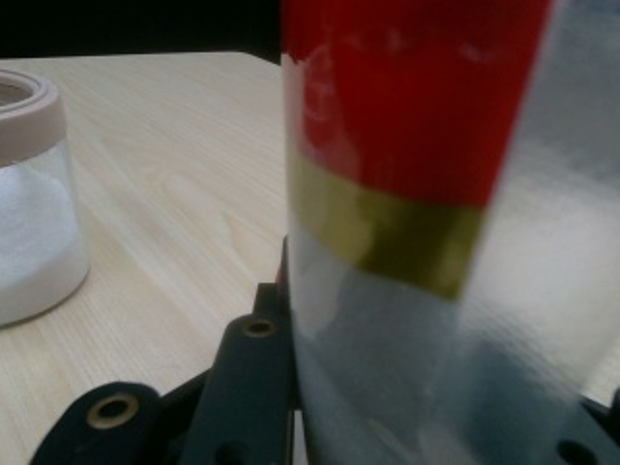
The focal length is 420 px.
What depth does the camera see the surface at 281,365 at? Roughly 6.6 centimeters.
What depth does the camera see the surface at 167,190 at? Roughly 30.2 centimeters.
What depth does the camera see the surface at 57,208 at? Roughly 17.9 centimeters.
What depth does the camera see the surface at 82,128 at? Roughly 36.9 centimeters.
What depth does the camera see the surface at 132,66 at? Roughly 55.1 centimeters.
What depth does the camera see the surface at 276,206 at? Roughly 30.5 centimeters.
